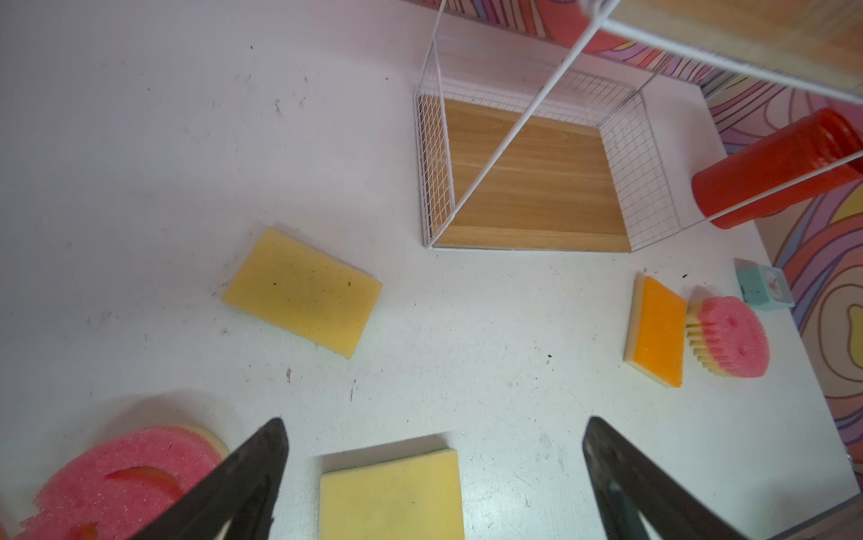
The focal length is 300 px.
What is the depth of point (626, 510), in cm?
8.0
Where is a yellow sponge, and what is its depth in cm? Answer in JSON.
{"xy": [657, 317], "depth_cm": 38.8}
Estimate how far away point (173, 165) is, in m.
0.28
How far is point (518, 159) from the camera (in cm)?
39.6
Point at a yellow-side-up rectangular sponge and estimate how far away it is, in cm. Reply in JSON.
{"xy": [292, 285], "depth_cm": 26.1}
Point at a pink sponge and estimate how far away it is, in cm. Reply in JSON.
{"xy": [726, 334], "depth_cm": 38.8}
